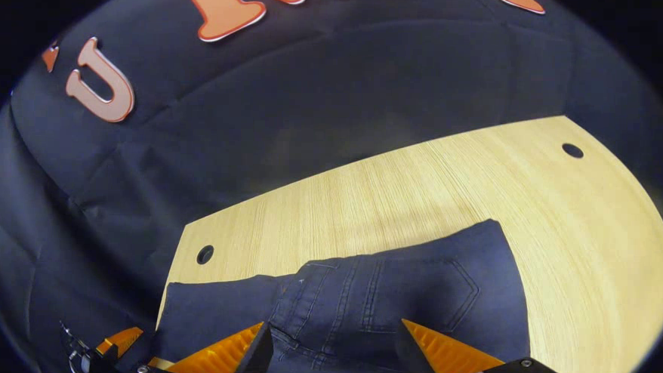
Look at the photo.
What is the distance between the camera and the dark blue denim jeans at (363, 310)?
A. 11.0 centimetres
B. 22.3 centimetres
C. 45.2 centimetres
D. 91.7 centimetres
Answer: B
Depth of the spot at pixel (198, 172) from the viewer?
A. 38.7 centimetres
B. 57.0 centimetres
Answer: B
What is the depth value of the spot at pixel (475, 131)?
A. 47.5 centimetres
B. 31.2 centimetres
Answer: A
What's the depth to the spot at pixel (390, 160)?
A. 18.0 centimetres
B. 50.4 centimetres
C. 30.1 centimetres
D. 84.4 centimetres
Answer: B
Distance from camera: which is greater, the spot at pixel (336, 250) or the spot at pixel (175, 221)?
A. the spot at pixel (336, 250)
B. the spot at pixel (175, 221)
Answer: B
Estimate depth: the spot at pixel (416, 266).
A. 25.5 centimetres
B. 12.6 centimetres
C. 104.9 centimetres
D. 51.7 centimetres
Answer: A
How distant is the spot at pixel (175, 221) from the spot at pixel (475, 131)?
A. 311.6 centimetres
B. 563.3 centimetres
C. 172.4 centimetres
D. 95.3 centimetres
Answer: D
